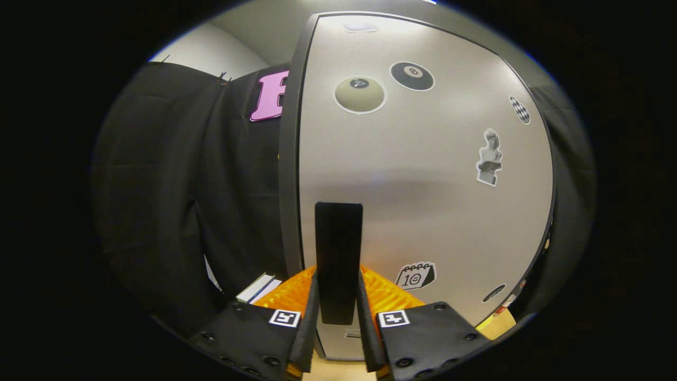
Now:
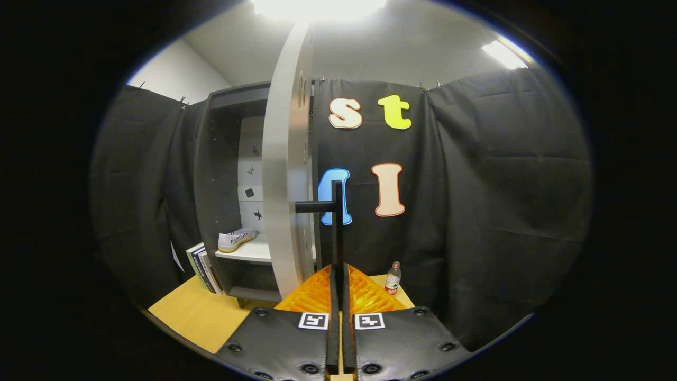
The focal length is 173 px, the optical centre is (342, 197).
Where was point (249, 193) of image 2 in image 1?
hidden
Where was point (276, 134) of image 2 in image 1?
moved
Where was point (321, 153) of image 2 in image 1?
hidden
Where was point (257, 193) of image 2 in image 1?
hidden
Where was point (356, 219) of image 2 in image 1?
hidden
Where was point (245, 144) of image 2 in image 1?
hidden
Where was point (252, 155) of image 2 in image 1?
hidden
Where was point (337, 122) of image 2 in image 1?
hidden
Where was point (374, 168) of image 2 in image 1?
hidden
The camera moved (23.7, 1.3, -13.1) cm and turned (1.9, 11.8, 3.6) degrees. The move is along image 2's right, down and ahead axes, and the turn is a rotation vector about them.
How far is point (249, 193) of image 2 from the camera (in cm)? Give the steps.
In image 1: hidden, so can't triangulate
Depth by eye: about 68.1 cm
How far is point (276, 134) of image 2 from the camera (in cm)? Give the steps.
In image 1: it moved, so can't triangulate
Depth by eye: about 9.6 cm
